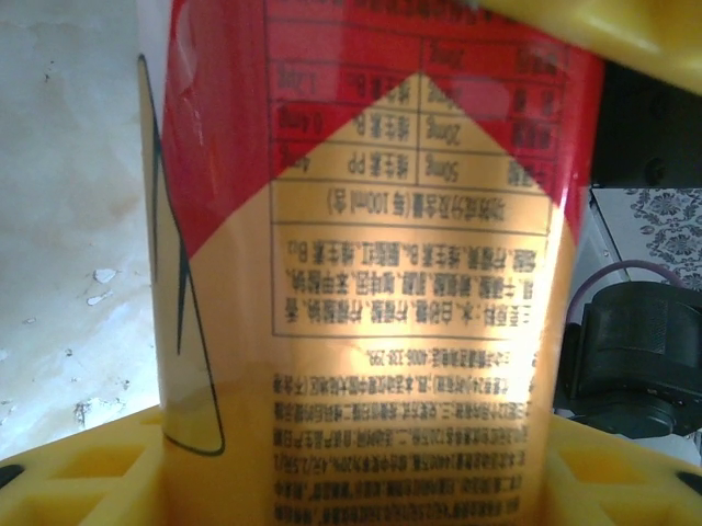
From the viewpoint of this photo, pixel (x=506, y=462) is 2.2 in away.
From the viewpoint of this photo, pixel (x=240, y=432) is 2.0 in away.
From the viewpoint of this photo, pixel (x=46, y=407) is 6.5 in away.
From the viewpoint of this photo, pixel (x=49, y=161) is 7.0 in away.
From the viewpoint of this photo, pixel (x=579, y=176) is 2.0 in away.
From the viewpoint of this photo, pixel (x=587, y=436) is 2.9 in away.
